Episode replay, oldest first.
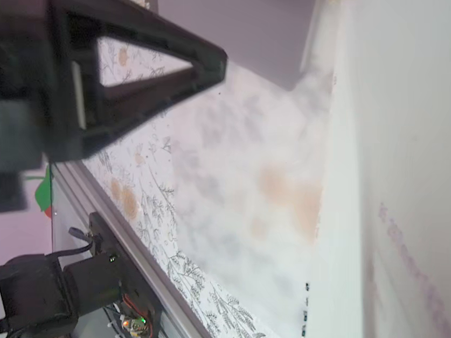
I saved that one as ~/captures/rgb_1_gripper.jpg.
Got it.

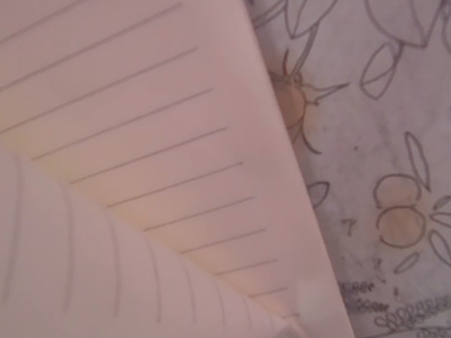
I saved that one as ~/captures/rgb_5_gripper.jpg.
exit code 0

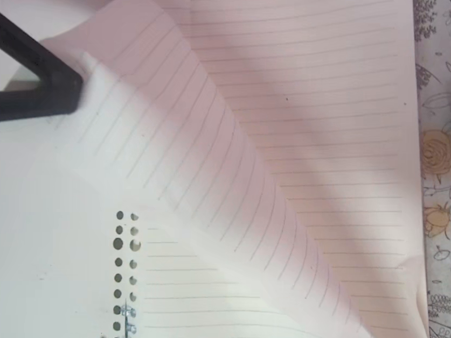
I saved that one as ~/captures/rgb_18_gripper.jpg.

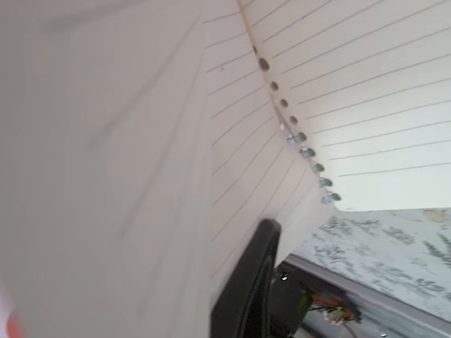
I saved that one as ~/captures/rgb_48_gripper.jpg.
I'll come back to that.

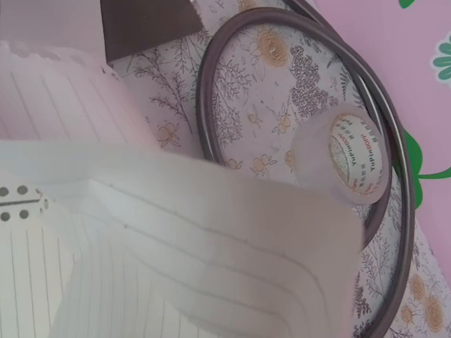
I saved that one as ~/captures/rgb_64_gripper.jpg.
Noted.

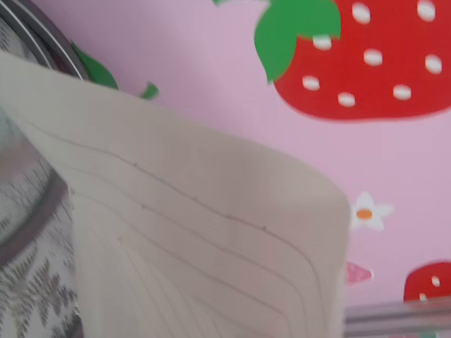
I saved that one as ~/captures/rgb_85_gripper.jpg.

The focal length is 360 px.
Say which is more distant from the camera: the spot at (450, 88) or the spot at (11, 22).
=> spot at (11, 22)
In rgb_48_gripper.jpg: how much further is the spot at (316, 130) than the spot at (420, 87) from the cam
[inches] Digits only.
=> 1.6
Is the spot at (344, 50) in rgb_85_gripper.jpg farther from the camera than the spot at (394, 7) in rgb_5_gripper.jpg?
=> Yes.
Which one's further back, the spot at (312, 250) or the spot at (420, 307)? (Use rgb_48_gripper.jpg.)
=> spot at (312, 250)
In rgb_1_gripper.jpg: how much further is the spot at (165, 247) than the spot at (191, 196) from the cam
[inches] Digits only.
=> 2.4
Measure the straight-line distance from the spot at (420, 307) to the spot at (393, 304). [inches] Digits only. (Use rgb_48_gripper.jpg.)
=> 1.4
